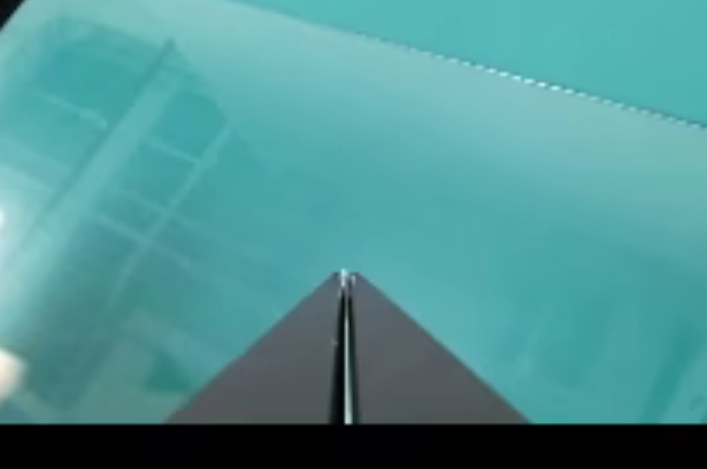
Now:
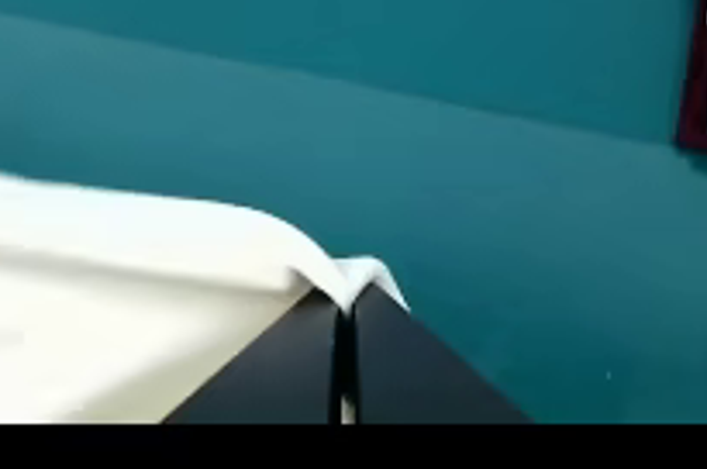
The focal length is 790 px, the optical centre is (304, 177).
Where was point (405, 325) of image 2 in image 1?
on the gripper
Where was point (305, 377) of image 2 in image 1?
on the gripper
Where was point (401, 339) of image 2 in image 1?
on the gripper
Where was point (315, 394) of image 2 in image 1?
on the gripper
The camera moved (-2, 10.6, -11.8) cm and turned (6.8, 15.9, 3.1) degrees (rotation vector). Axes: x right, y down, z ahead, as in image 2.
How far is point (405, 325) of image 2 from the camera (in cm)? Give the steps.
Same point in image 1: it moves with the camera, so can't triangulate
Estimated depth ≈ 14.0 cm
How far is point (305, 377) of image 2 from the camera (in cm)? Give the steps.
Same point in image 1: it moves with the camera, so can't triangulate
Estimated depth ≈ 11.7 cm
